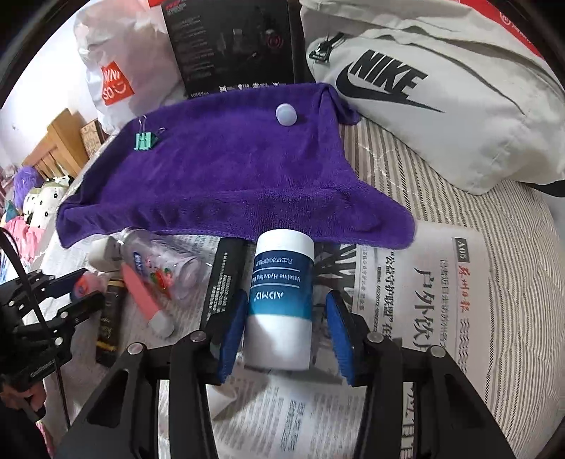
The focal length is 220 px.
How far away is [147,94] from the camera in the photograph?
26.7 centimetres

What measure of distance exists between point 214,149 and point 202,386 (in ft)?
0.760

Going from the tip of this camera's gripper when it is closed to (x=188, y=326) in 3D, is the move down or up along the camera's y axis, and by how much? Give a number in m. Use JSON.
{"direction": "down", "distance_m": 0.023}

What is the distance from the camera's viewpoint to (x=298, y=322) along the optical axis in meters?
0.101

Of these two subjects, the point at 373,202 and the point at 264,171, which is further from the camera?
the point at 264,171

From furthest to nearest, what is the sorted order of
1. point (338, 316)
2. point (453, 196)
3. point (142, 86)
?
1. point (142, 86)
2. point (453, 196)
3. point (338, 316)

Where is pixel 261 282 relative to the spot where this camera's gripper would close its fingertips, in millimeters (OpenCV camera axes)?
(-14, -15, -19)

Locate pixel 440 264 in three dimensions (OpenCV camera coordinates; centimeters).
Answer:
(11.3, 1.8, 13.0)

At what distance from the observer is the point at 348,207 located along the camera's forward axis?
132 millimetres

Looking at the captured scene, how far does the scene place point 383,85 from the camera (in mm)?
173

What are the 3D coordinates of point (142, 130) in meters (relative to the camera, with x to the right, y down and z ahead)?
(-0.234, -0.177, 0.259)

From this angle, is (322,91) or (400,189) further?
(322,91)

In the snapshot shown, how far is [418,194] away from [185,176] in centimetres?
23.3

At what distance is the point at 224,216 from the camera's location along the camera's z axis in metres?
0.146

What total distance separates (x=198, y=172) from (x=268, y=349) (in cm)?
18.3

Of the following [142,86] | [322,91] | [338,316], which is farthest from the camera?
[142,86]

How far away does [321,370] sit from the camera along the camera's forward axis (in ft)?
0.365

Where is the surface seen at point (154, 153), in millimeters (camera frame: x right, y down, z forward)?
(-182, -119, 240)

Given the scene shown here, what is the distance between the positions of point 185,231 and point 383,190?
6.83 inches

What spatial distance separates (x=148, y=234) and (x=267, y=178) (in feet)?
0.361

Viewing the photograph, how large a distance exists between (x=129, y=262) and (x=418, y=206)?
0.248m

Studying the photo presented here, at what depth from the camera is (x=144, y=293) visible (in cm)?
13.3

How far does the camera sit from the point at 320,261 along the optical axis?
14.7 centimetres

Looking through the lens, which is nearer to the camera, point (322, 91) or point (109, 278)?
point (109, 278)

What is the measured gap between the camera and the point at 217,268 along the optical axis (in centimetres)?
14.1

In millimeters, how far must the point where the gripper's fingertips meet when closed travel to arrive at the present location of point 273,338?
36

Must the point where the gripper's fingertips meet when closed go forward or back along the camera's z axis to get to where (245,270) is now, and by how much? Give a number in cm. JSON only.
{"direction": "forward", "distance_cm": 1.9}
